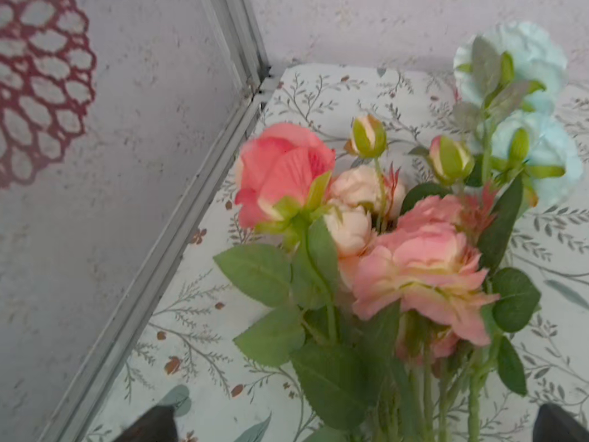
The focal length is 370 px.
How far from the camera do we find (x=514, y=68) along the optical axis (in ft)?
0.68

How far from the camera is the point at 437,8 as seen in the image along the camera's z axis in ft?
1.11

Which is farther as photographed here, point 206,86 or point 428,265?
point 206,86

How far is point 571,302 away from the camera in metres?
0.22

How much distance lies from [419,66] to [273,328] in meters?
0.31

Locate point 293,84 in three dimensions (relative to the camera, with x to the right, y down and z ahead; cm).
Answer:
(0.2, -13.8, 41.0)

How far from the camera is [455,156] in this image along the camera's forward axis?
8.43 inches

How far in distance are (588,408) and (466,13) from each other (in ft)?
1.06

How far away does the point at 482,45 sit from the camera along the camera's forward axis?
21.8 centimetres

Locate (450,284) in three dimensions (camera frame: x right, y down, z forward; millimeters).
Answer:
(70, 27, 159)

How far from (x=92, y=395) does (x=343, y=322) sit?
196mm

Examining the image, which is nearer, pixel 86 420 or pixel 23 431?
pixel 86 420

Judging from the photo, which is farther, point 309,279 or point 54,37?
point 54,37

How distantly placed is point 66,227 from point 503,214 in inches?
12.69

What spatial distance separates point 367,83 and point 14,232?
0.31m

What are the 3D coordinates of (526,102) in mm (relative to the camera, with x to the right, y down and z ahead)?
(148, -71, 215)

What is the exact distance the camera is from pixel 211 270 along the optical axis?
0.31m

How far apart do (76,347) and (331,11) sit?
14.58 inches

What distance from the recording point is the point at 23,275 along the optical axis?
31.1cm

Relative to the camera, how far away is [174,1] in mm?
393

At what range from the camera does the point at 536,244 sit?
244 millimetres

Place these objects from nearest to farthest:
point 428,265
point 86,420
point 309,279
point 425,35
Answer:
point 428,265 < point 309,279 < point 86,420 < point 425,35

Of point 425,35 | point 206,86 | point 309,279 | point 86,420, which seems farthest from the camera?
point 206,86
